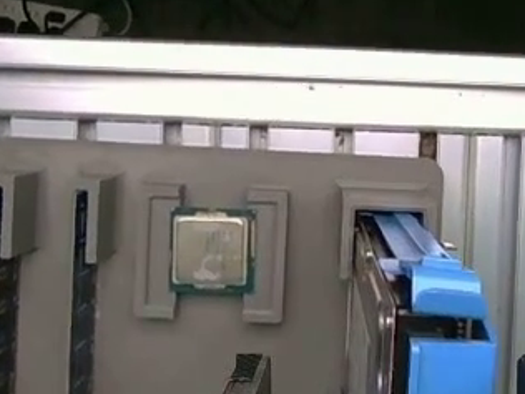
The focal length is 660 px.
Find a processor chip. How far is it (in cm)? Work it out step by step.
Location: (210, 238)
Edge pixels: (212, 210), (212, 291)
Size in pixels = 291 − 210 = 81 px
Physical size ≈ 3.6 cm
Distance from the camera = focal length × physical size ÷ size in pixels = 660 × 3.6 ÷ 81 = 29.3 cm
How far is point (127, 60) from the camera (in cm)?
30.4
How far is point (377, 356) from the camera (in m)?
0.166
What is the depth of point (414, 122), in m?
0.310
